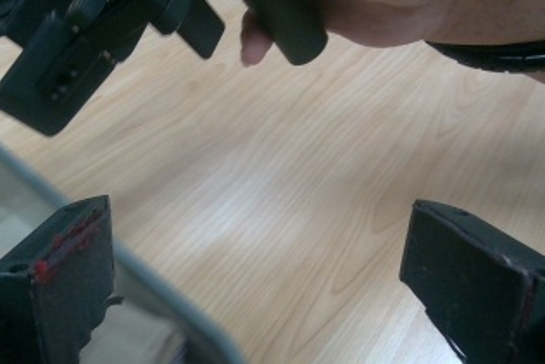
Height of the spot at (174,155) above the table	0.0 cm
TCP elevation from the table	13.0 cm
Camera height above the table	22.5 cm
